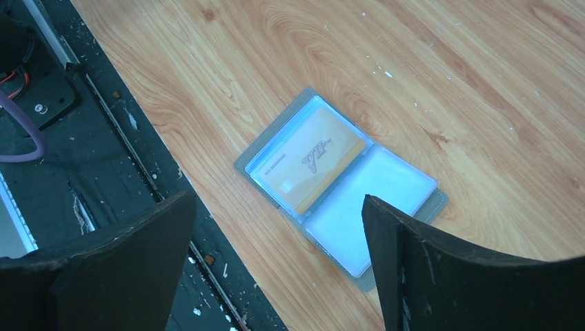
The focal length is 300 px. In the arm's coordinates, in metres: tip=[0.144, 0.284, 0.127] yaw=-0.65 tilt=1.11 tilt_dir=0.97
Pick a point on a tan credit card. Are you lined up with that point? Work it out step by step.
Tan credit card: pixel (311, 158)
Going straight down, the gripper lands at: (297, 213)
Error right in the image ≈ 0.013 m
Error up in the image ≈ 0.047 m
Image right, in the arm's axes = (cos(yaw), sin(yaw)) = (cos(-0.65), sin(-0.65)) = (0.796, -0.605)
Image up, in the arm's axes = (-sin(yaw), cos(yaw)) = (0.605, 0.796)
Move = error right · image right + error up · image up = 0.013 · (0.796, -0.605) + 0.047 · (0.605, 0.796) = (0.039, 0.030) m
Target = tip + move = (0.144, 0.284) + (0.039, 0.030) = (0.183, 0.314) m
Length of the move = √(0.039² + 0.030²) = 0.049 m
Lined up (within 0.02 m)? 0.049 ≥ 0.02, so no
